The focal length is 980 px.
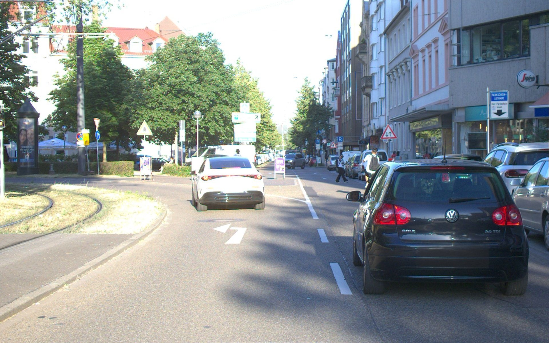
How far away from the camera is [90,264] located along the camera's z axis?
13.3 metres

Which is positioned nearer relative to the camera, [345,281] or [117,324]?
[117,324]

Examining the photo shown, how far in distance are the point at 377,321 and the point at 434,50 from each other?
53.2m

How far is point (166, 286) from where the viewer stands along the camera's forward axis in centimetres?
1147

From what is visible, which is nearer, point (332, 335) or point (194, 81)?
point (332, 335)

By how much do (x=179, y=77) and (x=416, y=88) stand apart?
17011mm

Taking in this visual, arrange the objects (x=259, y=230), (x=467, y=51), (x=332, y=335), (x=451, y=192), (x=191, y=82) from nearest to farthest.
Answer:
(x=332, y=335) → (x=451, y=192) → (x=259, y=230) → (x=467, y=51) → (x=191, y=82)

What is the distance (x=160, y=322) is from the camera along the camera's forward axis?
900 centimetres

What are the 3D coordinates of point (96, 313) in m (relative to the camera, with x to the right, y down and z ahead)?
(-1.70, 1.40, 9.45)

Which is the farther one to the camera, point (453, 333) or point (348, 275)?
point (348, 275)

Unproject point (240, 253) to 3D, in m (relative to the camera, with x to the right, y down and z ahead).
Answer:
(-0.50, 1.31, 15.19)

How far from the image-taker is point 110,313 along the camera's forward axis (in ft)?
31.1

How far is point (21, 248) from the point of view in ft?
50.6

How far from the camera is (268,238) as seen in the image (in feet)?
57.3

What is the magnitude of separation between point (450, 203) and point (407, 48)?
67691 mm

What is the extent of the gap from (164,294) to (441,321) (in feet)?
11.0

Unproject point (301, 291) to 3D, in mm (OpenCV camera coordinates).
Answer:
(325, 1382, 11032)

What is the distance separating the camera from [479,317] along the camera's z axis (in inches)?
370

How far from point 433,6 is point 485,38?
13162 mm

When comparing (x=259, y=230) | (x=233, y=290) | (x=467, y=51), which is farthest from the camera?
(x=467, y=51)

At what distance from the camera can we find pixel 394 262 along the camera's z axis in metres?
9.79

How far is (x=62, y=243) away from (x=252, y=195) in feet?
30.9

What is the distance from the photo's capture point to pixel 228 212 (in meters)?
25.6
